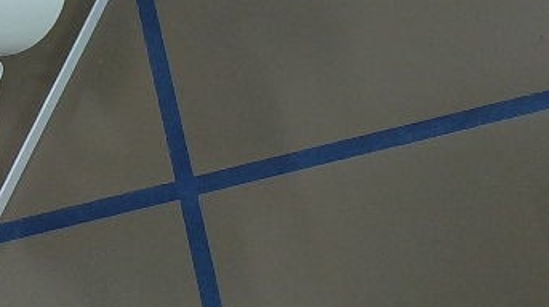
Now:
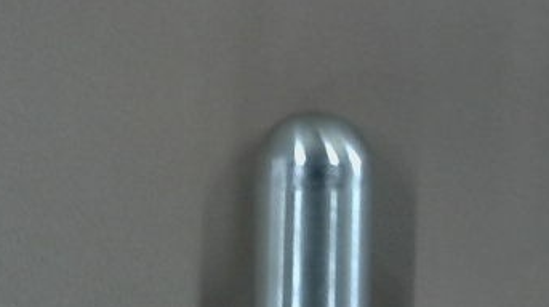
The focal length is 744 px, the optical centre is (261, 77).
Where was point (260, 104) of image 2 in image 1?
out of view
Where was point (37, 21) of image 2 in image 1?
[460, 185]
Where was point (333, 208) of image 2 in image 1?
out of view
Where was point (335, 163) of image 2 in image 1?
out of view
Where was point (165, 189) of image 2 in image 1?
[533, 242]
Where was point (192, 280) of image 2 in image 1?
out of view
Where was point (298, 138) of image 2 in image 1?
out of view
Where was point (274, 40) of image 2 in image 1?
out of view
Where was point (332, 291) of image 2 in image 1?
out of view
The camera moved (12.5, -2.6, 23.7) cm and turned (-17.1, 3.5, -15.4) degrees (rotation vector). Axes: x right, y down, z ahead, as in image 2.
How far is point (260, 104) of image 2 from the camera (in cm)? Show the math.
In image 1: out of view, so can't triangulate
Depth ≈ 16.3 cm
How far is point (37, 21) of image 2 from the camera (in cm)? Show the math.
In image 1: (460, 185)
Lens distortion: small
Without the rotation = (460, 185) rotated by (17.1, -3.5, 15.4) degrees = (405, 6)
Shift in x = 405 - 37 = 368 px
Pixels from centre = 405 - 261 = 144 px
Depth = (focal length × move right - pixels from centre × move ahead) / shift = (744 × 12.5 - 144 × 23.7) / 368 = (9300 - 3412.8) / 368 = 5887.2 / 368 = 16.0 cm
